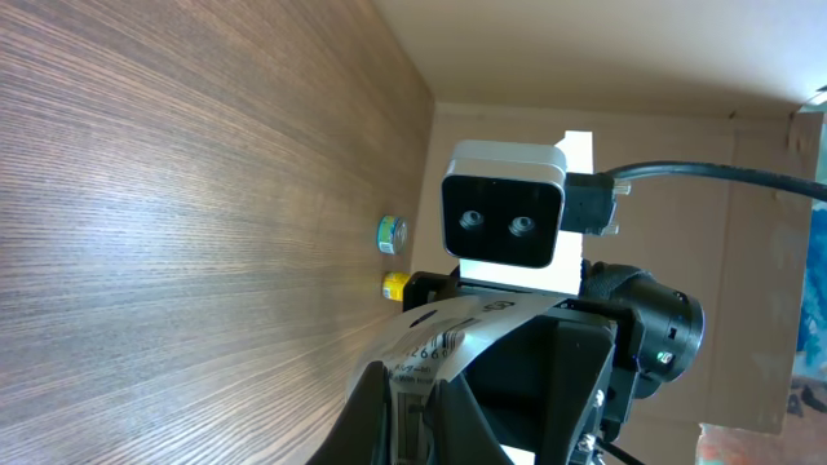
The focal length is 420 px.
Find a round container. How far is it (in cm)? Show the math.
Location: (392, 234)
Opposite edges: (392, 216), (392, 253)
Size in the image = 253 - 216 = 37 px
True size ≈ 6.8 cm
Distance = focal length * true size / size in the image = 420 * 6.8 / 37 = 77.2 cm
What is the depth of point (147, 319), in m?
0.319
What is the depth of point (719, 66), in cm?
68.0
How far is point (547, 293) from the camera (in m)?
0.180
